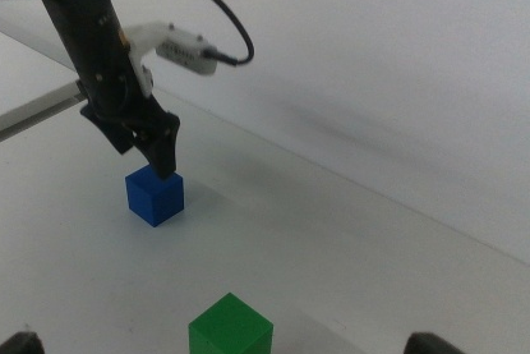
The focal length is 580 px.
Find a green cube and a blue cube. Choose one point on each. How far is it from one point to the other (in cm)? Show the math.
Green cube: at (231, 331), depth ≈ 45.7 cm
Blue cube: at (155, 193), depth ≈ 66.0 cm
Offset in the image plane ≈ 14.0 cm
Depth offset = 66.0 - 45.7 = 20.3 cm
Straight-line distance = √(offset in the image plane² + depth offset²) = √(14.0² + 20.3²) = 24.7 cm
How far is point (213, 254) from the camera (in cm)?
66.0
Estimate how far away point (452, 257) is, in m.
0.658
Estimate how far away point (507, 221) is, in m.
0.634
